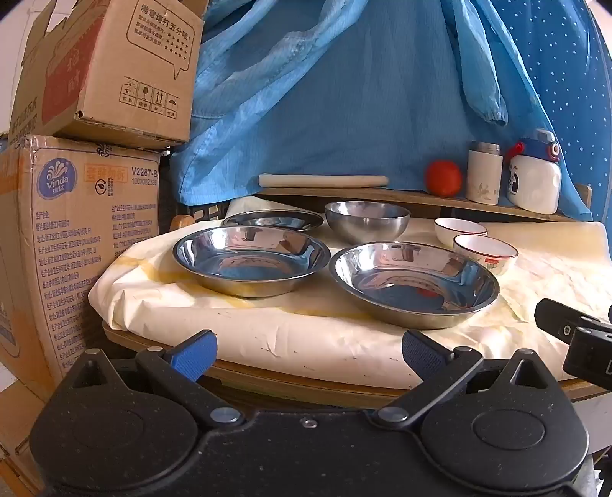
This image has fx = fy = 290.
Q1. Point (449, 267) and point (173, 191): which is further from the camera? Reply in plain English.
A1. I'd go with point (173, 191).

Q2. Not the pixel distance, the real one: how far is point (204, 179) from point (191, 309)? Round it. Reply in plain English.
A2. Around 29 cm, point to point.

Q3. Give the depth of point (204, 179) relative to the camera. Round it. Reply in plain English.
A3. It's about 42 cm away.

Q4. point (134, 172) or point (240, 465) nearer to camera
Reply in plain English.
A4. That would be point (240, 465).

Q5. How far apart are point (449, 267) and point (134, 172) in real space, point to point? Round it. Reply in plain English.
A5. approx 38 cm

